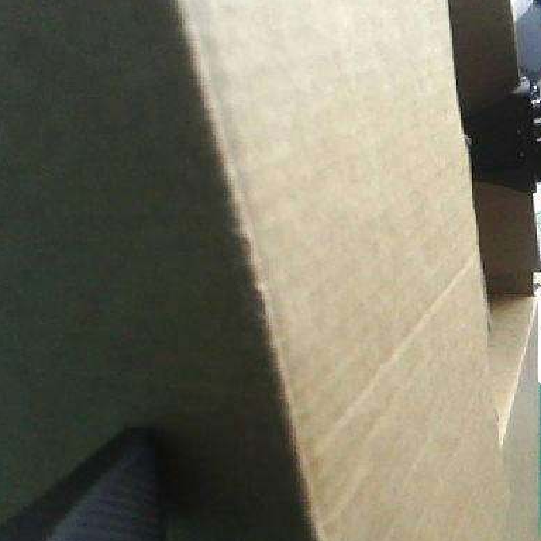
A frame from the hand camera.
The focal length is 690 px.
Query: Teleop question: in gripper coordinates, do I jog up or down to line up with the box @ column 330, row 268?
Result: Up
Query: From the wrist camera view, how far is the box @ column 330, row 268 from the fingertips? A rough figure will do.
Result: About 4 cm
